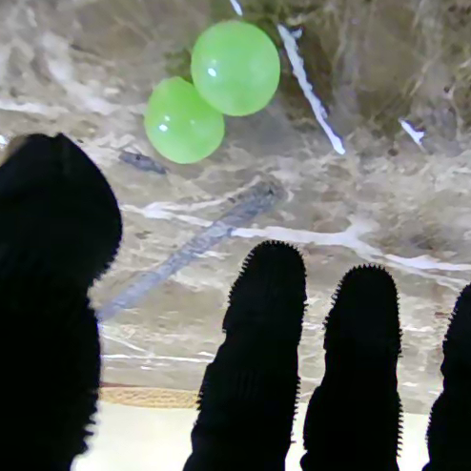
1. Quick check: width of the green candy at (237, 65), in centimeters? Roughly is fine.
2 cm
